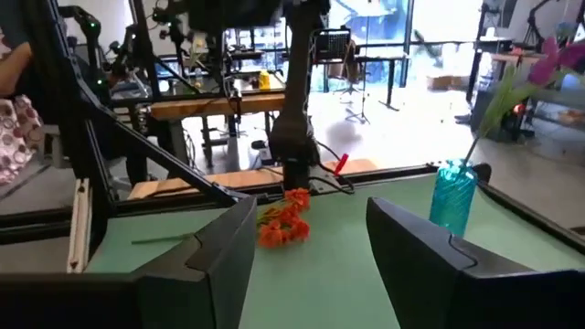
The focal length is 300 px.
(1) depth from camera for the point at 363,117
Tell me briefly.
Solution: Around 4.03 metres.
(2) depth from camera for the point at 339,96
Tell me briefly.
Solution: Around 4.56 metres.
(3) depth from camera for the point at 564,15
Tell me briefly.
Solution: Around 3.00 metres.
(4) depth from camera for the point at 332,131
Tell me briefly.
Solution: Around 3.60 metres.
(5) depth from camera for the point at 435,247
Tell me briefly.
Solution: Around 0.07 metres.
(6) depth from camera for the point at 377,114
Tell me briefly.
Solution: Around 4.14 metres.
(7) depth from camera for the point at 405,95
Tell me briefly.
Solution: Close to 4.56 metres.
